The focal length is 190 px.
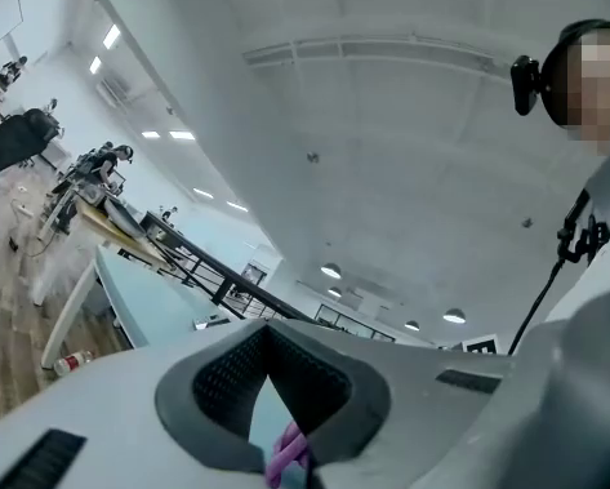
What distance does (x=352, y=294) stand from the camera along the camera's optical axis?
707.2 centimetres

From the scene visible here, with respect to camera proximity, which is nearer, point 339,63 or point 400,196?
point 339,63

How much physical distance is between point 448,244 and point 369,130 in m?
2.86

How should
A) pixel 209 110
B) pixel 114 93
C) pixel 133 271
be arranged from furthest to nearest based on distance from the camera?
1. pixel 114 93
2. pixel 209 110
3. pixel 133 271

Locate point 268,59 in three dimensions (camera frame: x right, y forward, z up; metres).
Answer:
(-0.382, 1.870, 2.418)

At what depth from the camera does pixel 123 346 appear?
106.5 centimetres

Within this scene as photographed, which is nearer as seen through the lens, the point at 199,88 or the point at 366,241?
the point at 199,88

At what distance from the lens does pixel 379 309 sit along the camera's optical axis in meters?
6.91

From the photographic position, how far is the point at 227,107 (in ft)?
6.95

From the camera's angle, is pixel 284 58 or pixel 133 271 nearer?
pixel 133 271

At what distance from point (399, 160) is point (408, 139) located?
0.40 m

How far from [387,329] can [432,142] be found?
642.6 cm

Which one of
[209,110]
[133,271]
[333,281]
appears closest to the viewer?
[133,271]

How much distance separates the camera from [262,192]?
362.9 centimetres

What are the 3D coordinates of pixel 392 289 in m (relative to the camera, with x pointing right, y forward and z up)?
(2.895, 6.357, -1.511)

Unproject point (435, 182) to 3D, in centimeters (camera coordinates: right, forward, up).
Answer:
(211.1, 281.6, 91.8)

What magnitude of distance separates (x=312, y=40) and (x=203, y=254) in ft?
8.41

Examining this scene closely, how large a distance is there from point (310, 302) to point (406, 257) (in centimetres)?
373.8

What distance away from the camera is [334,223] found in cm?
499.5

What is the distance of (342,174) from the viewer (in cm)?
359.8

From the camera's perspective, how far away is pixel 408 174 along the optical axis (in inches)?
115.83

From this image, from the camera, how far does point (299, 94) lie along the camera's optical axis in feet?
7.99

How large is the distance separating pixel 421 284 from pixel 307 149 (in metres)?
4.74
